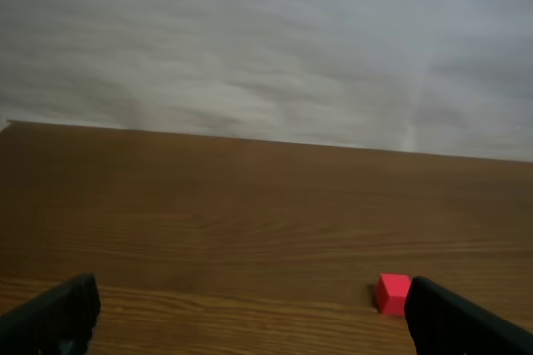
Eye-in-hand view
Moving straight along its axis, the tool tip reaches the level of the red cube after 6.5in.
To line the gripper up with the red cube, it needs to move 5.1in right.
